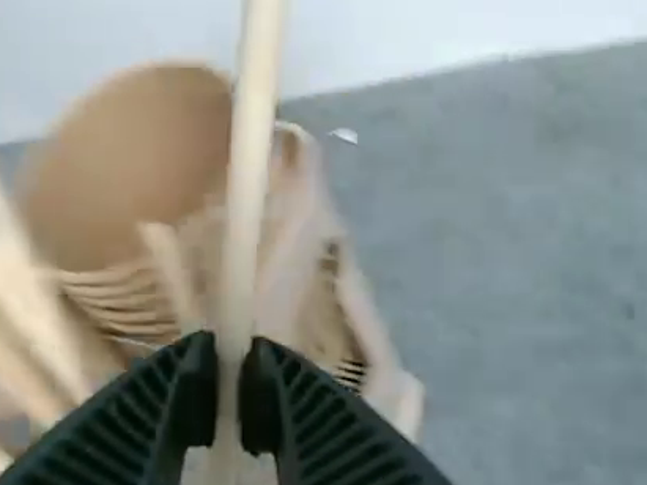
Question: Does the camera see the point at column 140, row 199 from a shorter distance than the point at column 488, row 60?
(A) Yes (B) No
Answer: A

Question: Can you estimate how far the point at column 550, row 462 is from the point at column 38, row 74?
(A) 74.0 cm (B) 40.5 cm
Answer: B

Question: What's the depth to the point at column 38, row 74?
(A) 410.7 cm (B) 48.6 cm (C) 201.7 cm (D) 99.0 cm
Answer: B

